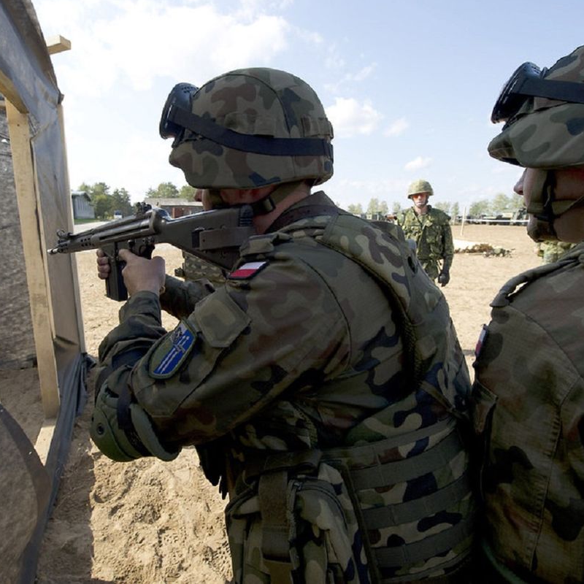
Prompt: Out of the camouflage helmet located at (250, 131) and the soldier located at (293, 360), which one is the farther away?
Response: camouflage helmet

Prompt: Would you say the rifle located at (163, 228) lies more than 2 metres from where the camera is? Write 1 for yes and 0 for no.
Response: 0

